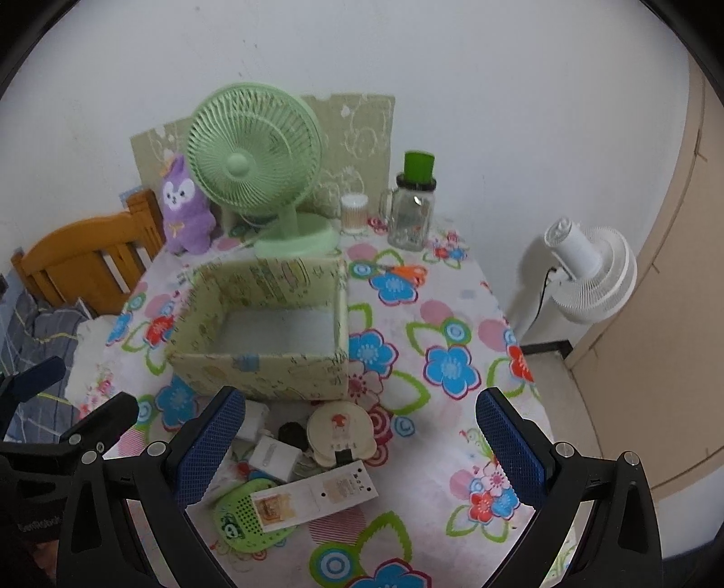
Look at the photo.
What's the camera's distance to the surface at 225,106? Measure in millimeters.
~252mm
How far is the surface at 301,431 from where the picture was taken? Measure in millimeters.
~290mm
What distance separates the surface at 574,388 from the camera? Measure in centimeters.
~106.9cm
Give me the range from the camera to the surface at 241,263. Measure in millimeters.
~351mm
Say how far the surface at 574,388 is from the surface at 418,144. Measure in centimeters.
~134.9cm
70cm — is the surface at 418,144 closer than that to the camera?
Yep
